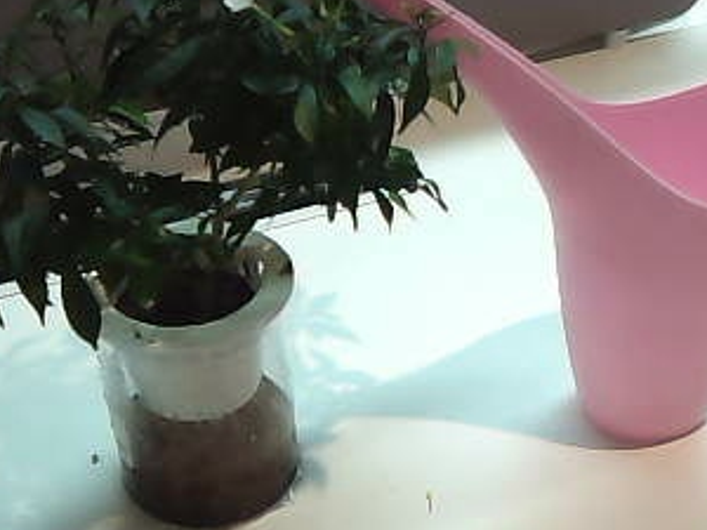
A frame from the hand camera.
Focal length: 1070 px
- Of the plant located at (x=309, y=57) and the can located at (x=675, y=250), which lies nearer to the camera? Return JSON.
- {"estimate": "plant"}
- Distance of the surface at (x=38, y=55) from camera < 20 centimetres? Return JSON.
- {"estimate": false}
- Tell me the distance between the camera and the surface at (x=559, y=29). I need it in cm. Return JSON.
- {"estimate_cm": 107.2}
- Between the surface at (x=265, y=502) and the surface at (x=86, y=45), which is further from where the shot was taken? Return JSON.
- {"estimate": "surface at (x=265, y=502)"}
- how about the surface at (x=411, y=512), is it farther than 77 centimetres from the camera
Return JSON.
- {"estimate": false}
